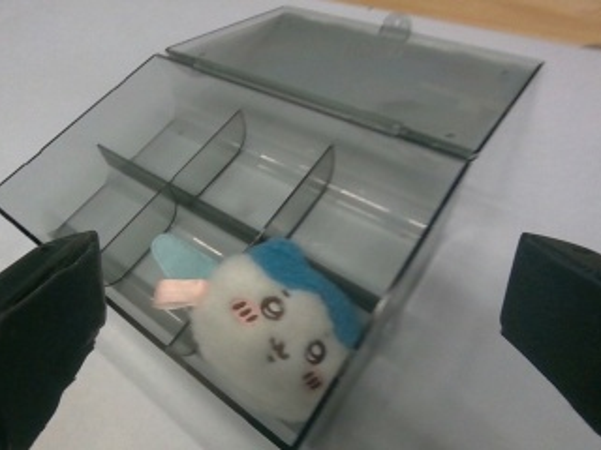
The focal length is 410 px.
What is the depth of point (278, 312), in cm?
13.9
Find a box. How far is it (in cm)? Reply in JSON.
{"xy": [230, 124], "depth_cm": 22.2}
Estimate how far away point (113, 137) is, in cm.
23.8
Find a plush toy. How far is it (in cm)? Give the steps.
Position in the image: (277, 323)
Endpoints: (203, 356), (303, 257)
Apparent size = sqrt((303 - 203)^2 + (356 - 257)^2) = 141 px
Actual size: about 5.0 cm
Distance from the camera = focal length * actual size / apparent size = 410 * 5.0 / 141 = 14.5 cm
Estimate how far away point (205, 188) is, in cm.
22.9
